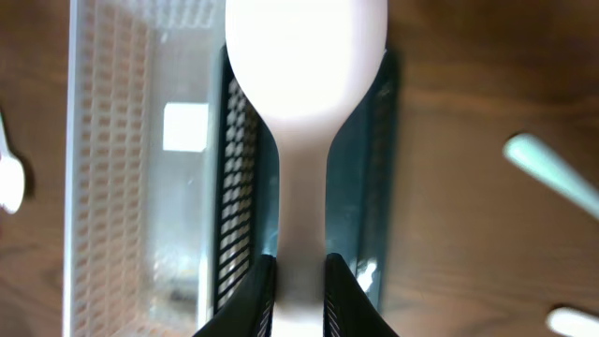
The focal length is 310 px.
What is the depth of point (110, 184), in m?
0.28
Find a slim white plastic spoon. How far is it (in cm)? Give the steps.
Pixel: (527, 151)
Edges: (548, 187), (565, 162)
Span in pixels = sqrt((565 - 548)^2 + (187 - 162)^2) = 30 px
Physical span: about 2.5 cm
Distance = focal length * physical span / span in pixels = 310 * 2.5 / 30 = 25.8 cm
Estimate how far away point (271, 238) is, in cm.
30.1
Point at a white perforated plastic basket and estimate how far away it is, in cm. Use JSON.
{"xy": [146, 42], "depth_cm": 29.7}
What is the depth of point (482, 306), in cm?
27.8
